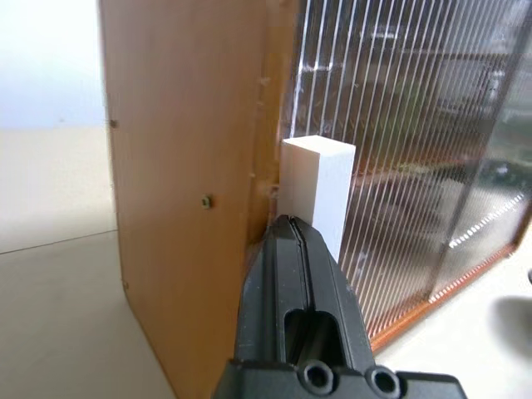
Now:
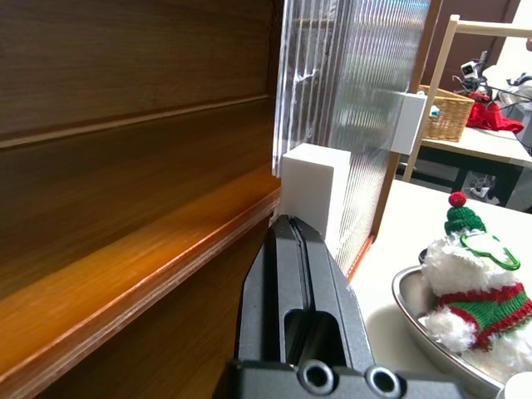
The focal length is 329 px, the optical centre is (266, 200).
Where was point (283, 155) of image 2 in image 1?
moved
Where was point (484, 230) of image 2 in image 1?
out of view
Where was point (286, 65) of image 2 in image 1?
moved
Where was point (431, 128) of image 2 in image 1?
out of view
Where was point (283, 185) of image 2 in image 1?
moved
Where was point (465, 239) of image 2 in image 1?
out of view
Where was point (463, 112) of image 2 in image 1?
out of view
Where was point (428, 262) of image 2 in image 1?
out of view
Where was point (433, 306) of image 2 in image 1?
out of view
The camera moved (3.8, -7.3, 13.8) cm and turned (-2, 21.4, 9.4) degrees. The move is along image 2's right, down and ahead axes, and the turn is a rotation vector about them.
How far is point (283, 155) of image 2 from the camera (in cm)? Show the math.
Match in image 1: it moved, so can't triangulate
Depth ≈ 10.7 cm
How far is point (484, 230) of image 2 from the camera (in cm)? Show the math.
Match in image 1: out of view, so can't triangulate
Depth ≈ 28.6 cm
